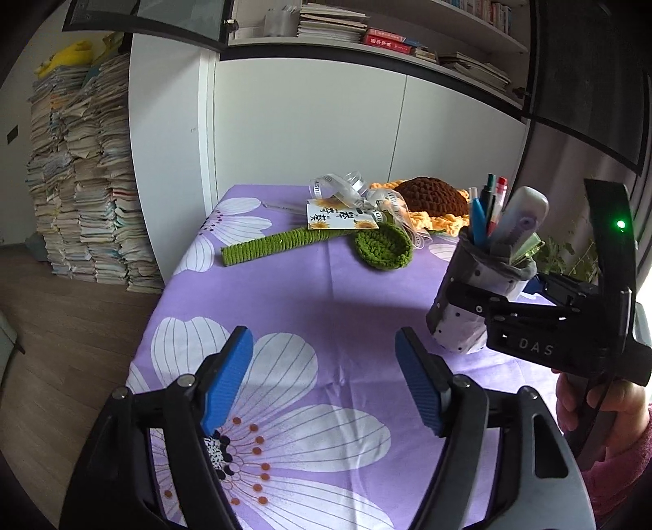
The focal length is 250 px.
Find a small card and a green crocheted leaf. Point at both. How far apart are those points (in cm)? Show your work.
Small card: pixel (327, 214), depth ≈ 34.7 cm
Green crocheted leaf: pixel (386, 247), depth ≈ 31.8 cm
Difference across the image ≈ 9.1 cm
Depth difference = 34.7 - 31.8 = 2.9 cm
Total distance = √(difference across the image² + depth difference²) = √(9.1² + 2.9²) = 9.6 cm
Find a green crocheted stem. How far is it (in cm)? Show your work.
Pixel: (241, 252)
Opposite edges: (222, 257), (330, 229)
Apparent size = √((330 - 222)² + (257 - 229)²) = 112 px
Physical size ≈ 13.7 cm
Depth = focal length × physical size / apparent size = 250 × 13.7 / 112 = 30.6 cm
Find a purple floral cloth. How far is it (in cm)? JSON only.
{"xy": [322, 442], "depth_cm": 14.2}
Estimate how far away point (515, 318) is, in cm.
10.8
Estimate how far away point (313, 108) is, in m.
0.571
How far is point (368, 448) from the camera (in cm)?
14.0
